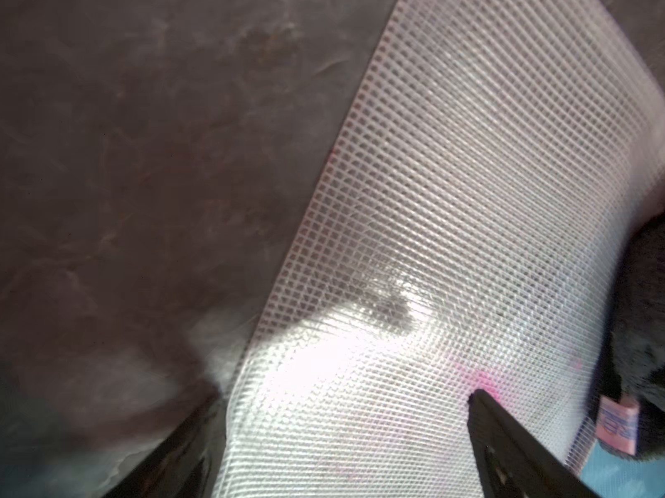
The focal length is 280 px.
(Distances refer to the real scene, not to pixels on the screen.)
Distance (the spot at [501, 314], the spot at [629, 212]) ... 8.5 cm
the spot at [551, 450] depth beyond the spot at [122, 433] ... 8.5 cm
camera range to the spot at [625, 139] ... 11.7 cm
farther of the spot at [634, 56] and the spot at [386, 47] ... the spot at [634, 56]
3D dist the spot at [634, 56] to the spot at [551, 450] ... 21.2 cm
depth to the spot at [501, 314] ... 12.5 cm
